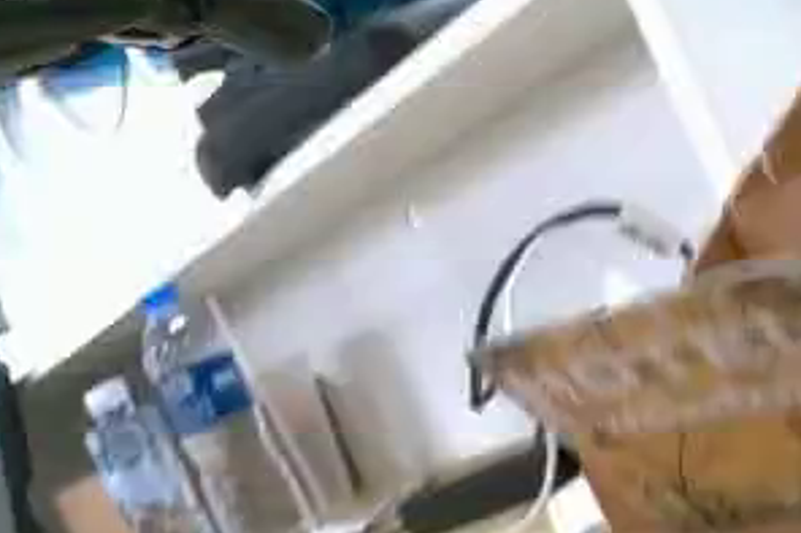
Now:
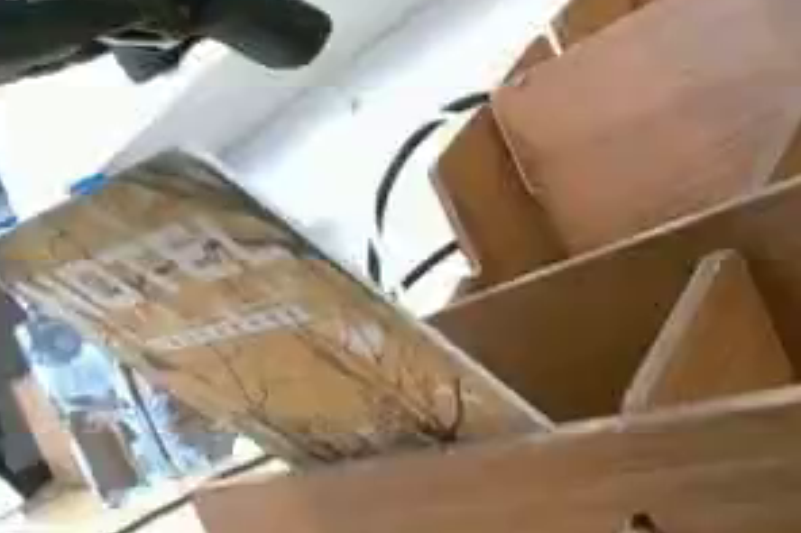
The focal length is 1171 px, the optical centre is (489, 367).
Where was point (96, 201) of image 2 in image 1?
[662, 314]
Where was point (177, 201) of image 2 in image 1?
[746, 301]
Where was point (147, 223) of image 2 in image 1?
[703, 319]
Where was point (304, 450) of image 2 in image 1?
[704, 518]
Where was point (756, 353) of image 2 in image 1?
out of view
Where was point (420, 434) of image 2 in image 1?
out of view
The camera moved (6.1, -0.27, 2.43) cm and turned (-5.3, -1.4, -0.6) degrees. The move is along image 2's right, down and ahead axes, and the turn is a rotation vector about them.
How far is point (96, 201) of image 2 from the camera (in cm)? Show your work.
Match in image 1: (662, 314)
Lens distortion: small
Without the rotation = (662, 314) rotated by (5.3, 1.4, 0.6) degrees = (694, 206)
Shift in x = 694 - 96 = 598 px
Pixels from centre = 694 - 489 = 205 px
Depth = (focal length * move right - pixels from centre * move ahead) / shift = (1171 * 6.1 - 205 * 2.43) / 598 = (7143.1 - 498.15) / 598 = 6644.95 / 598 = 11.1 cm
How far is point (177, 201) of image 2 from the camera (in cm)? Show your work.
Match in image 1: (746, 301)
Lens distortion: small
Without the rotation = (746, 301) rotated by (5.3, 1.4, 0.6) degrees = (780, 194)
Shift in x = 780 - 177 = 603 px
Pixels from centre = 780 - 489 = 291 px
Depth = (focal length * move right - pixels from centre * move ahead) / shift = (1171 * 6.1 - 291 * 2.43) / 603 = (7143.1 - 707.13) / 603 = 6435.97 / 603 = 10.7 cm
